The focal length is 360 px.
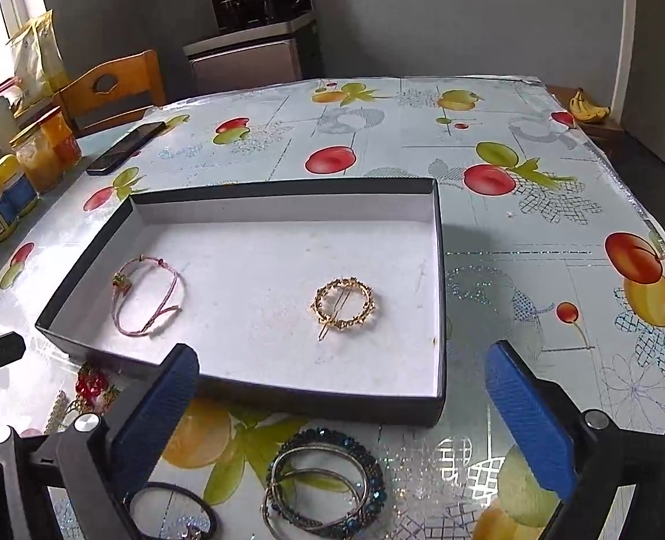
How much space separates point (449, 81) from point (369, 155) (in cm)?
27.6

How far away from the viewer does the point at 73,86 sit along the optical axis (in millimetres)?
682

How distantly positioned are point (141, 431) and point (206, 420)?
0.433ft

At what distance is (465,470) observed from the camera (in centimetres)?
15.0

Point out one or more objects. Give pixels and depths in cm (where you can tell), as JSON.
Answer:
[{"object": "pink cord bracelet", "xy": [147, 297]}, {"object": "black hair tie", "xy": [175, 512]}, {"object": "gold round hair clip", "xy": [346, 307], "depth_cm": 23.0}]

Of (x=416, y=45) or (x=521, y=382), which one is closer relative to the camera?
(x=521, y=382)

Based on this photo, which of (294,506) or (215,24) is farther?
(215,24)

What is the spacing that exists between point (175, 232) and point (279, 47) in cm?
89.4

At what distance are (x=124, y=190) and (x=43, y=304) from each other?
19.5 cm

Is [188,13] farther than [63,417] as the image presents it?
Yes

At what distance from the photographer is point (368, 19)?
1.098 meters

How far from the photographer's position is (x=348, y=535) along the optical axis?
0.132 m

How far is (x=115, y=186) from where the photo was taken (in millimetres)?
430

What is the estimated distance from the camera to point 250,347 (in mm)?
219

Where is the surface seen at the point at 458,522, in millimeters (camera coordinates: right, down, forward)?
(60, 123, 132)

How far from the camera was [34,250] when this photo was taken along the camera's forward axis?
360 millimetres

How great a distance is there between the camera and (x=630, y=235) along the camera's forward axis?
0.744ft

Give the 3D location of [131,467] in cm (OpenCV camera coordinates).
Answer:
(-4.7, 4.7, 6.5)
